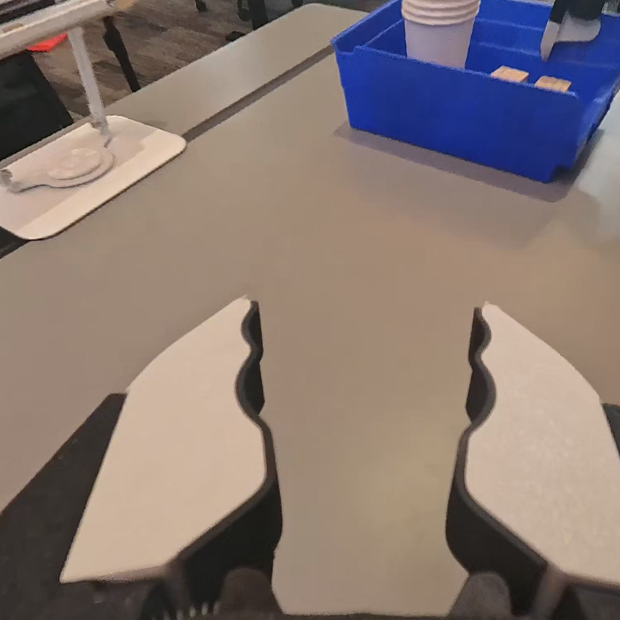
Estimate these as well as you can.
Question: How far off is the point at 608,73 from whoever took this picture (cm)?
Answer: approximately 53.7 cm

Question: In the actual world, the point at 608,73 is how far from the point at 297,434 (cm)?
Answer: approximately 57.4 cm

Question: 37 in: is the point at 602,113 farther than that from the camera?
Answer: no

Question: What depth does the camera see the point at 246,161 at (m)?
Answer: approximately 0.588 m

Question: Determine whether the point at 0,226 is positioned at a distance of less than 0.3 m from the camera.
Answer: no

